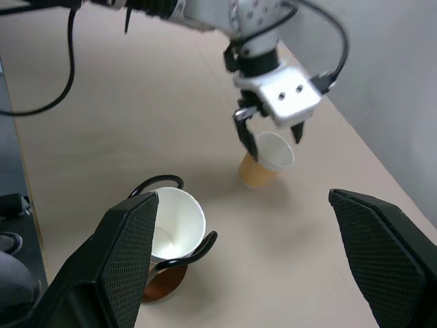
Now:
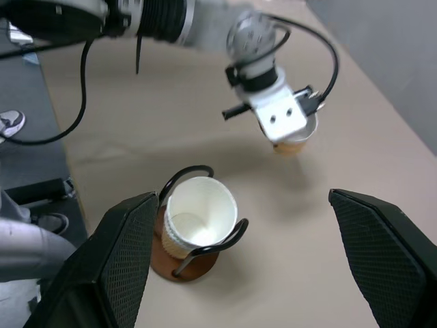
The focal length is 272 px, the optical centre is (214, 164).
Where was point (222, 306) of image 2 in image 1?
[187, 327]
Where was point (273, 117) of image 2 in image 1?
moved
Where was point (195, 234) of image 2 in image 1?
[162, 250]
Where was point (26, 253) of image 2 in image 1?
out of view
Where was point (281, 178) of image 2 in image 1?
[251, 195]
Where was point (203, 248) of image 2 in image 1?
[169, 261]
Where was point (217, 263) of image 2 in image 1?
[184, 281]
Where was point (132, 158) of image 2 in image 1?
[99, 170]
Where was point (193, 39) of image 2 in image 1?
moved
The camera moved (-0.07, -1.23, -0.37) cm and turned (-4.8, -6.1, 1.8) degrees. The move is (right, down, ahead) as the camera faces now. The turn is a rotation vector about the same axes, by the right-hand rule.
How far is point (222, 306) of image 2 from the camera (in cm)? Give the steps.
Match in image 1: (187, 327)
Lens distortion: small
Without the rotation = (187, 327) rotated by (4.8, 6.1, -1.8) degrees = (221, 297)
Shift in y = 297 - 306 = -9 px, too small to triangulate
Depth by eye ≈ 33.0 cm
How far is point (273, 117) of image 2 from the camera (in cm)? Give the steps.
Match in image 1: it moved, so can't triangulate
Depth by eye ≈ 31.5 cm
